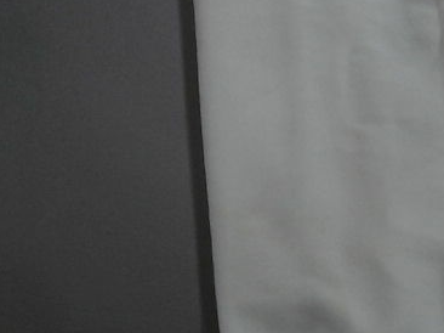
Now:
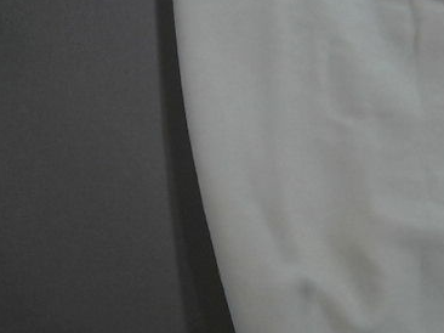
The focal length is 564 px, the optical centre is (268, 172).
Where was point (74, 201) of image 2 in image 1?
[95, 207]
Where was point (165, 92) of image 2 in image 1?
[188, 96]
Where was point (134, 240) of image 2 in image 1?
[155, 247]
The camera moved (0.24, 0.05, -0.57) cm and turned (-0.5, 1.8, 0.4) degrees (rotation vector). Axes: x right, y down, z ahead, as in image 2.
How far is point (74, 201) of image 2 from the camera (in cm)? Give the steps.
Match in image 1: (95, 207)
Lens distortion: small
Without the rotation = (95, 207) rotated by (0.5, -1.8, -0.4) degrees = (76, 204)
Disparity in y = 204 − 201 = 3 px, too small to triangulate
Estimated depth ≈ 17.2 cm
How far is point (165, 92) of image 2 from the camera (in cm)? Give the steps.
Match in image 1: (188, 96)
Lens distortion: small
Without the rotation = (188, 96) rotated by (0.5, -1.8, -0.4) degrees = (169, 91)
Disparity in x = 169 − 165 = 4 px, too small to triangulate
Estimated depth ≈ 18.2 cm
